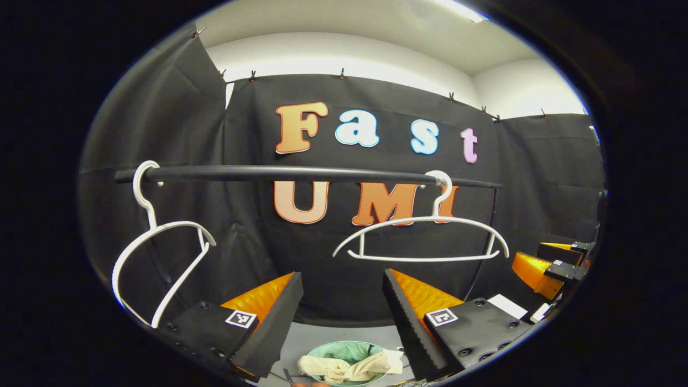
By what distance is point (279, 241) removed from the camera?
3.086ft

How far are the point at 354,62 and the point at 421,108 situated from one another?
1.881 ft

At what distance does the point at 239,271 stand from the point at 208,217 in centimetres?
40.5

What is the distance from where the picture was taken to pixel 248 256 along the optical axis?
907 millimetres

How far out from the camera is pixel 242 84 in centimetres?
80.4

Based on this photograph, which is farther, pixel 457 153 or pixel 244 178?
pixel 457 153

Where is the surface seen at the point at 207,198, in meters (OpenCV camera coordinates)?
(-0.673, 0.026, 0.684)

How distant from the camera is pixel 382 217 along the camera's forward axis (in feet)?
3.08

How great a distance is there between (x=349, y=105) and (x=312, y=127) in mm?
261

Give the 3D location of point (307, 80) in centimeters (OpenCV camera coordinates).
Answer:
(-22.0, -78.9, 86.1)

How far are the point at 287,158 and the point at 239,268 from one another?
0.78 meters

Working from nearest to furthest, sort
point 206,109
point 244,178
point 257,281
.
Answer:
1. point 244,178
2. point 206,109
3. point 257,281

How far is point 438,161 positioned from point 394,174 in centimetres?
86.1

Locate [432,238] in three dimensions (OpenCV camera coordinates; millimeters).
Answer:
(555, 317, 982)

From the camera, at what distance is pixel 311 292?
984 mm

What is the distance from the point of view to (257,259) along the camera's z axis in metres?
0.95

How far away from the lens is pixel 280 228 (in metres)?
0.93

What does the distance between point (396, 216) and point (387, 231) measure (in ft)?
0.35

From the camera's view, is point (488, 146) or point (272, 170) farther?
point (488, 146)

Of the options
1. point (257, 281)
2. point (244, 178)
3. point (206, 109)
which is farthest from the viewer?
point (257, 281)

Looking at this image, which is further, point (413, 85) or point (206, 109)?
point (413, 85)

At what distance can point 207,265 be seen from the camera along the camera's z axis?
1.951 ft

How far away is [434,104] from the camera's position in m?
0.93
